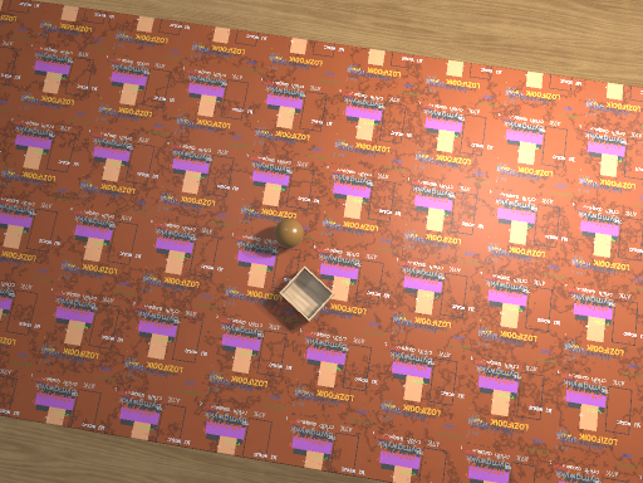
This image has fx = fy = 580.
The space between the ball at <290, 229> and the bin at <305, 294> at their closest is 43 mm.
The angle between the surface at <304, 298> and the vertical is 90°.
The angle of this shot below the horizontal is 80°.
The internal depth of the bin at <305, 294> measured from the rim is 31 mm.
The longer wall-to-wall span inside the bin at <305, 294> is 72 mm.
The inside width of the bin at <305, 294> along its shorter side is 65 mm.
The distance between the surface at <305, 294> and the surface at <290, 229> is 134 mm.
